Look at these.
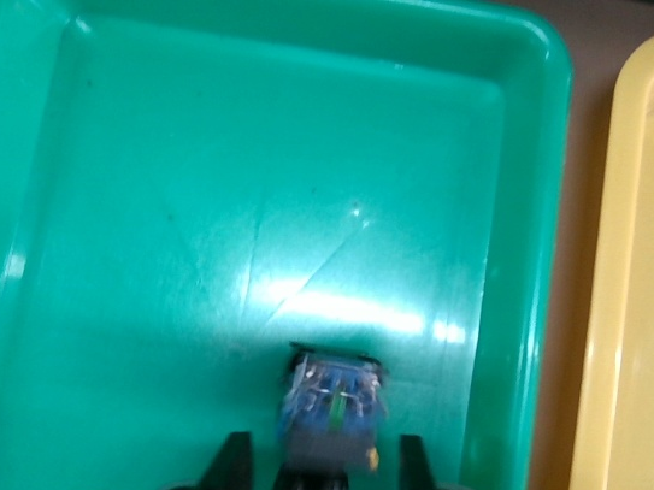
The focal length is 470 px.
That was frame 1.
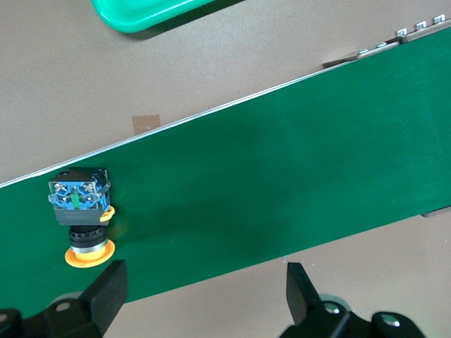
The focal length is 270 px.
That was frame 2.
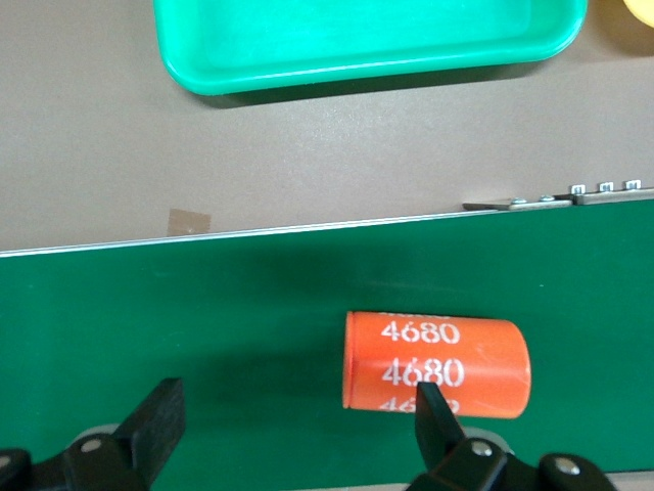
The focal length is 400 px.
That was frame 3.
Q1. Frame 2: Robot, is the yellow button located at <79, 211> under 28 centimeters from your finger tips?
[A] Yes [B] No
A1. [A] Yes

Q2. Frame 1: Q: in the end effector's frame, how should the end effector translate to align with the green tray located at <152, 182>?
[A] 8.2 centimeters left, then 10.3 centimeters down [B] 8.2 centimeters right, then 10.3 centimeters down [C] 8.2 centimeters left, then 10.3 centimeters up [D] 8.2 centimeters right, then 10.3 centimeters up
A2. [C] 8.2 centimeters left, then 10.3 centimeters up

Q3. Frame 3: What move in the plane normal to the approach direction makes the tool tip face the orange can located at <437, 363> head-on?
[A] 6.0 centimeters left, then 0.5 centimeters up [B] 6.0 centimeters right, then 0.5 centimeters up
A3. [B] 6.0 centimeters right, then 0.5 centimeters up

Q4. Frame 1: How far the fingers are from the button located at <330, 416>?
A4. 1.8 centimeters.

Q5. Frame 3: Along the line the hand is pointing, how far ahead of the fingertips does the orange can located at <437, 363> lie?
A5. 1.5 centimeters.

